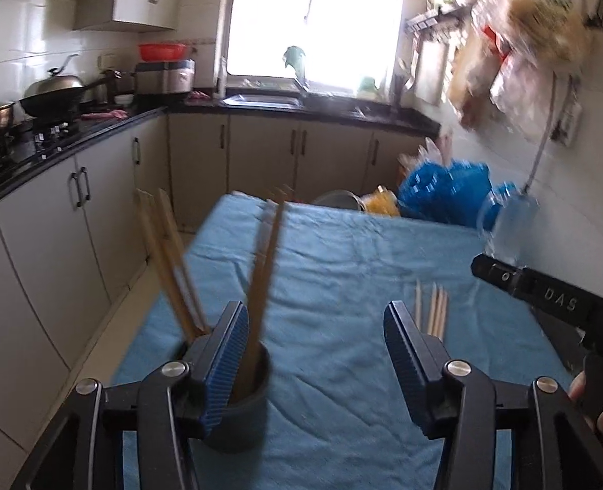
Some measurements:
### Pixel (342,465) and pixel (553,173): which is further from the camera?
pixel (553,173)

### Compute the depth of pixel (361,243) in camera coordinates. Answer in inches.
approx. 22.9 in

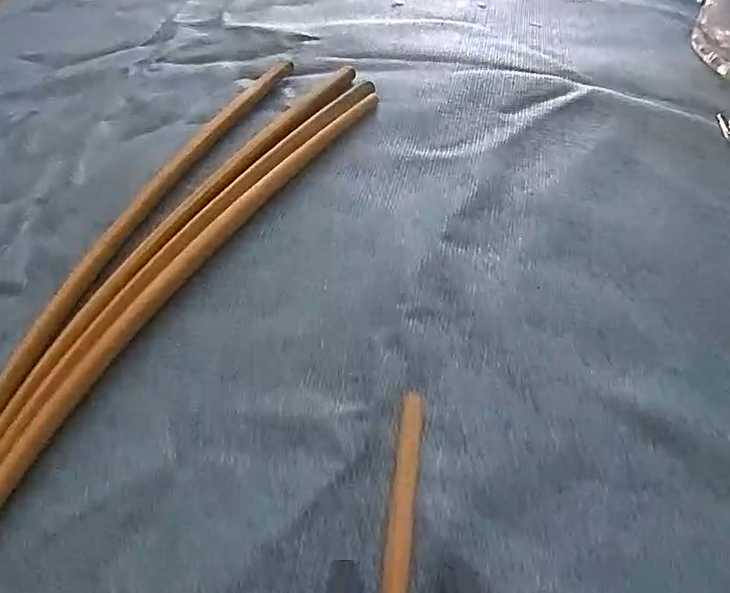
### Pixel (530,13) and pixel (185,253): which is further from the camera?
pixel (530,13)

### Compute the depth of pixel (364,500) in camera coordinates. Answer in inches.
approx. 5.0 in

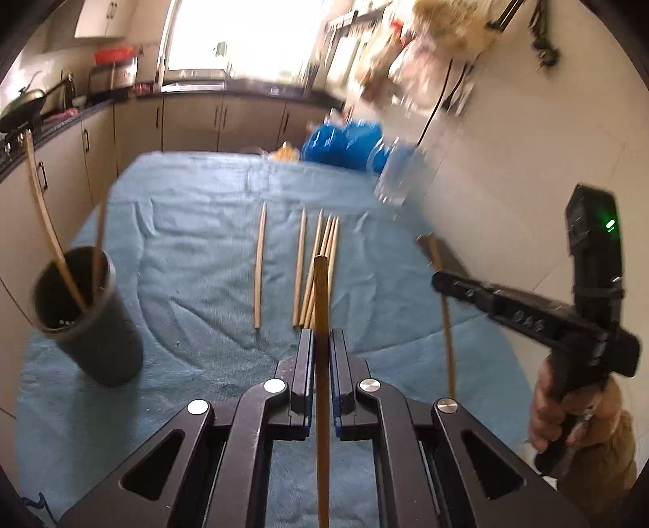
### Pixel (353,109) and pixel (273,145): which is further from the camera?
pixel (273,145)

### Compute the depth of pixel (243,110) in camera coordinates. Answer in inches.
approx. 45.8 in

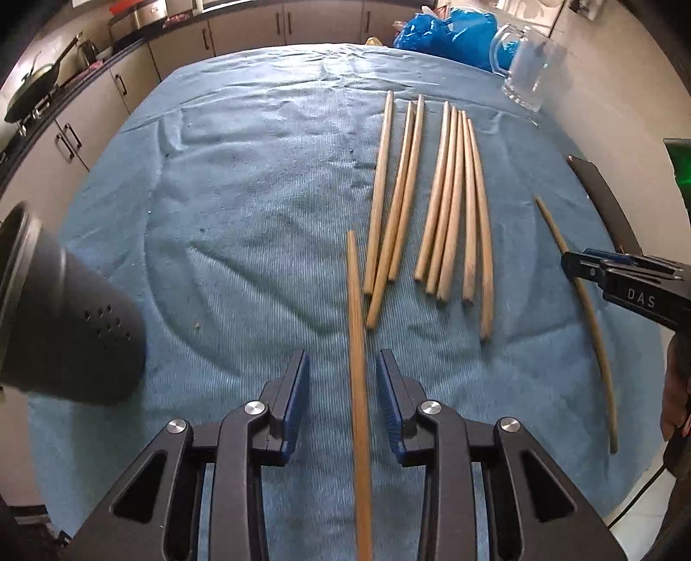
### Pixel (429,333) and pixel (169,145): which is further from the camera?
pixel (169,145)

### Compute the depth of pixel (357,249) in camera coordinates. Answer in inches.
approx. 6.1 in

